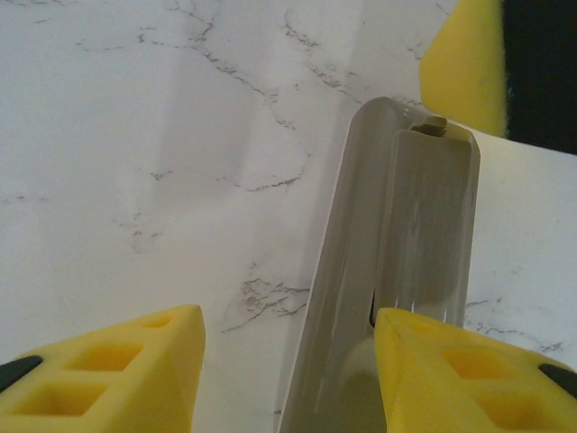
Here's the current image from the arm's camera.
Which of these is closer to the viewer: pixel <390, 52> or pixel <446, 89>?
Pixel <446, 89>
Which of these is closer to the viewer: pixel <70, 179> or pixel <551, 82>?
Pixel <551, 82>
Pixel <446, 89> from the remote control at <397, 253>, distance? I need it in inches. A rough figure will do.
2 inches
